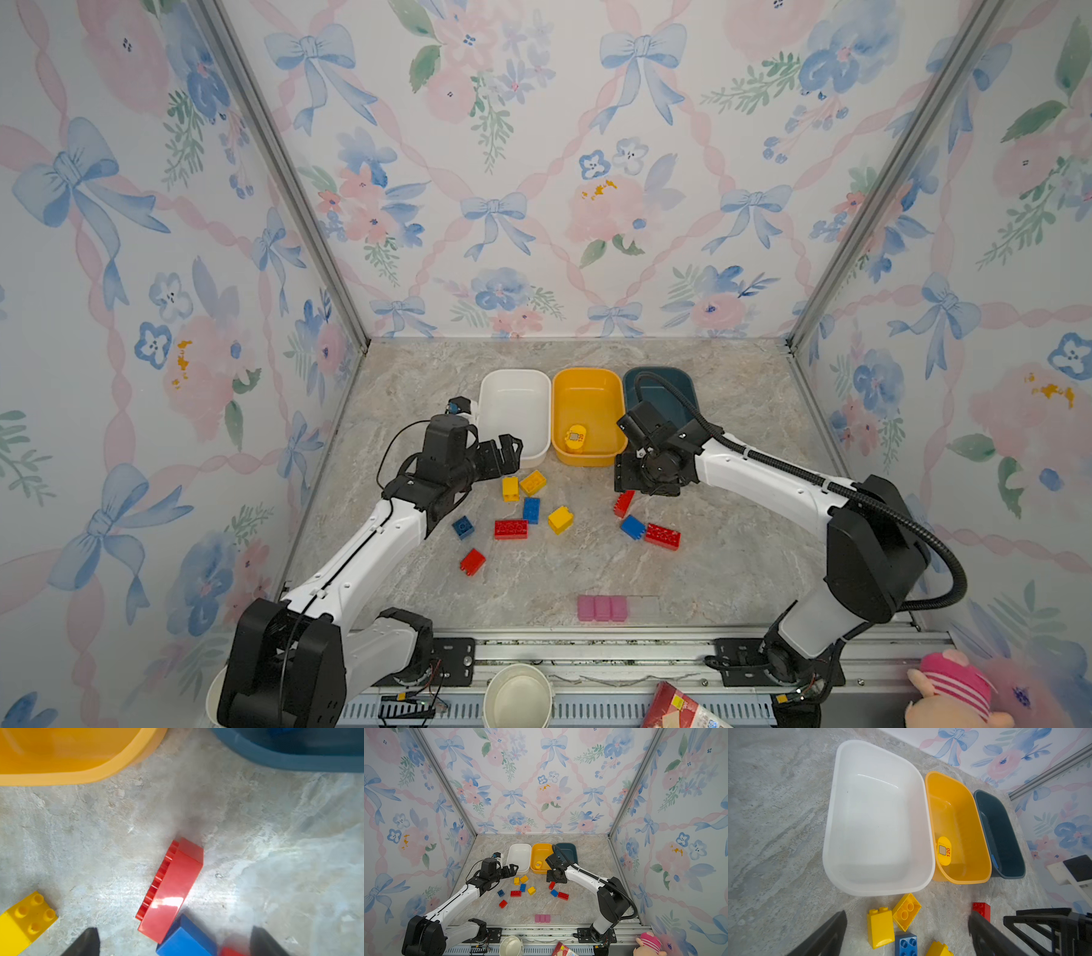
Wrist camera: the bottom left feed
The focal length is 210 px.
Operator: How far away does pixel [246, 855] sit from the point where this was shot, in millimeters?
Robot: 164 mm
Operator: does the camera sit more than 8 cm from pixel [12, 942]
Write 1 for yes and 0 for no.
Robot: 1
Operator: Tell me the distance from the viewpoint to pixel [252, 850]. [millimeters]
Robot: 162 mm
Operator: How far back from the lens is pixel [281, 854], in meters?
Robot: 0.160 m
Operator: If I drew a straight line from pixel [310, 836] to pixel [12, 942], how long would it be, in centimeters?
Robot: 24.2 cm
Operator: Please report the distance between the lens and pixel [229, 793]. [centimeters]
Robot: 15.3 cm
